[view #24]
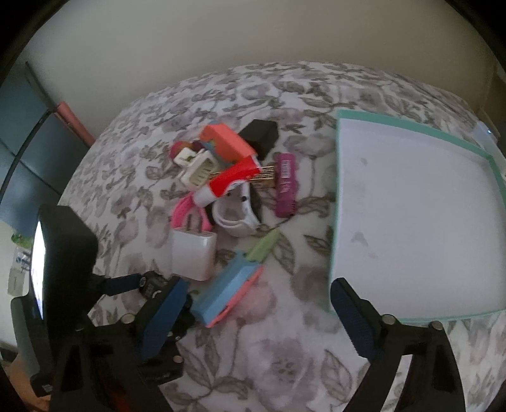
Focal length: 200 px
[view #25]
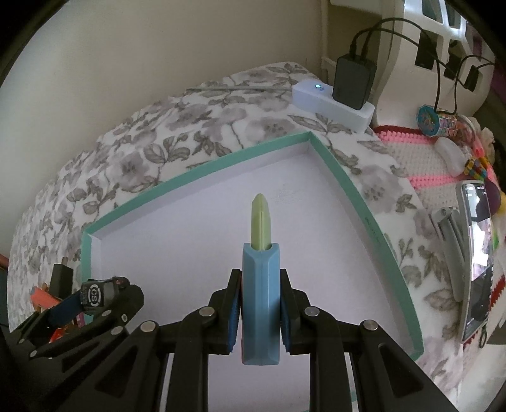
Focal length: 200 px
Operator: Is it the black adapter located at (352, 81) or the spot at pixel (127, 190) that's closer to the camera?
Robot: The black adapter located at (352, 81).
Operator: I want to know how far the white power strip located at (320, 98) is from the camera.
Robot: 21 cm.
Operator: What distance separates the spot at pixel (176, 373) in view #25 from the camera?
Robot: Around 4 cm.
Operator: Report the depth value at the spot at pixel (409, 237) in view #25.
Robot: I'd estimate 15 cm.
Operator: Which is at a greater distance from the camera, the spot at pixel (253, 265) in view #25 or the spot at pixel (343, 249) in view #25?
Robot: the spot at pixel (343, 249) in view #25
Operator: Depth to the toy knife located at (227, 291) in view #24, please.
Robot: Looks like 14 cm.
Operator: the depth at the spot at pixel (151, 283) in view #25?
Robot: Roughly 16 cm from the viewpoint.
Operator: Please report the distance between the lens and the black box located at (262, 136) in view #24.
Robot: Approximately 21 cm.
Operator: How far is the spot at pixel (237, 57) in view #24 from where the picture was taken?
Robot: I'd say 42 cm.
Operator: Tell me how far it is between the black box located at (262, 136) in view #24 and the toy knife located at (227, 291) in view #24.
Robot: My estimate is 17 cm.
